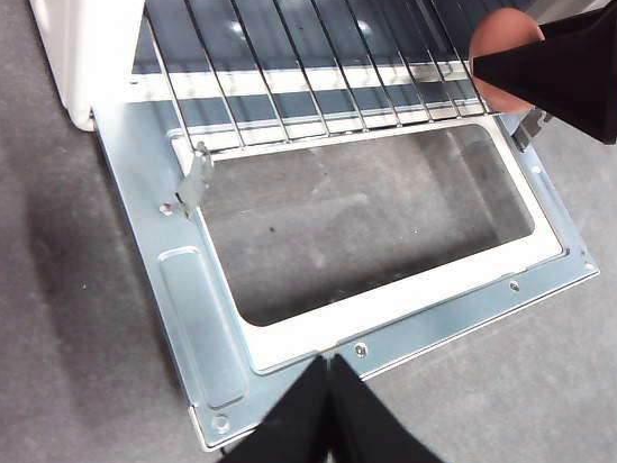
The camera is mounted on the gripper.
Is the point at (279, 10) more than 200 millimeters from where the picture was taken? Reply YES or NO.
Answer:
YES
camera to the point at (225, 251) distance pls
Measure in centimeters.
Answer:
28.9
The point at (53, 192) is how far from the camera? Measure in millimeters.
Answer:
263
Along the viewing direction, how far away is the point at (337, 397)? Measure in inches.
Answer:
3.8
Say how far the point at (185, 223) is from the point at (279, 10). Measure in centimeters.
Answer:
17.3
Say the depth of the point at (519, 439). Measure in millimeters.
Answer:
320
